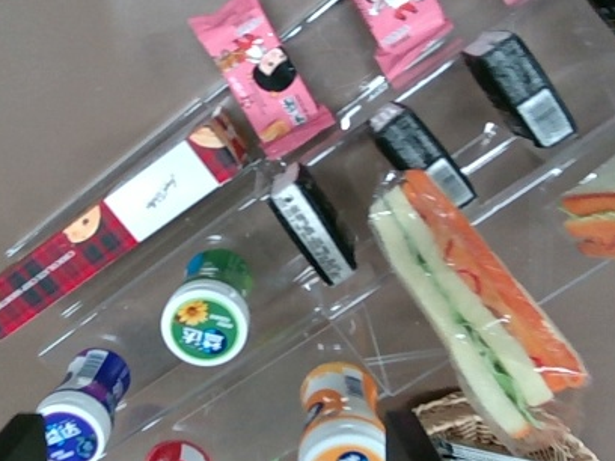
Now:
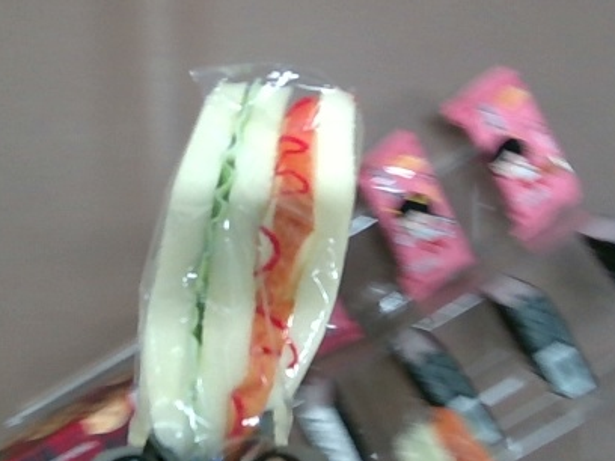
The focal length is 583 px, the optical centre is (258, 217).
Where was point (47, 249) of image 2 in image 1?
[5, 78]
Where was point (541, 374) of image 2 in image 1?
[517, 126]
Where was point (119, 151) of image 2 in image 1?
out of view
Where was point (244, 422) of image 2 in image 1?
moved
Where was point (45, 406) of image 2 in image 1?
[36, 236]
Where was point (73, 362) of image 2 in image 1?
[54, 190]
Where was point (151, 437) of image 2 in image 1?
on the gripper
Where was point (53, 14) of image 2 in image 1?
out of view
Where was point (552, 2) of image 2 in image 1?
out of view
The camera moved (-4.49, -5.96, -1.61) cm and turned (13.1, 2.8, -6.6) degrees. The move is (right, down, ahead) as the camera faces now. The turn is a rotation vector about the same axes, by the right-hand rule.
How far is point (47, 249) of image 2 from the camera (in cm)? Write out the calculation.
Same point in image 1: (5, 78)
Lens distortion: small
With the camera's turn undone = (5, 78) rotated by (-13.1, -2.8, 6.6) degrees = (-11, 183)
Disparity in y = 183 - 249 = -66 px
Pixels from centre = 183 - 217 = -34 px
Depth = (focal length * move down - pixels from centre * move ahead) / disparity = (583 * (-5.96) - (-34) * (-1.61)) / (-66) = (-3474.68 - 54.74) / (-66) = -3529.42 / (-66) = 53.5 cm
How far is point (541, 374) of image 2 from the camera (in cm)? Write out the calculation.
Same point in image 1: (517, 126)
Lens distortion: small
With the camera's turn undone = (517, 126) rotated by (-13.1, -2.8, 6.6) degrees = (484, 288)
Disparity in y = 288 - 374 = -86 px
Pixels from centre = 288 - 217 = 71 px
Depth = (focal length * move down - pixels from centre * move ahead) / disparity = (583 * (-5.96) - 71 * (-1.61)) / (-86) = (-3474.68 - (-114.31)) / (-86) = -3360.37 / (-86) = 39.1 cm
